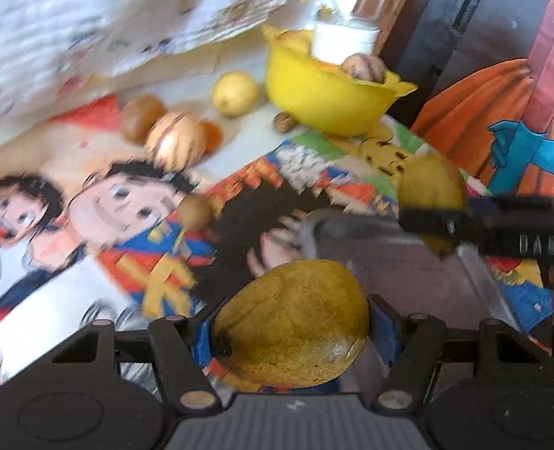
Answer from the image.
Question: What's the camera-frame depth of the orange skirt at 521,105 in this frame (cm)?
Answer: 57.0

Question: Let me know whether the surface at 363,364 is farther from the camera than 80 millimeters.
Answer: yes

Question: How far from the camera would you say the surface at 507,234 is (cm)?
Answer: 14.2

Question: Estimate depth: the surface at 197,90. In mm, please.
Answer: 394

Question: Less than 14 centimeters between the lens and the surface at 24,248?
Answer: no

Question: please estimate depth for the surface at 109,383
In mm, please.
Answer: 62

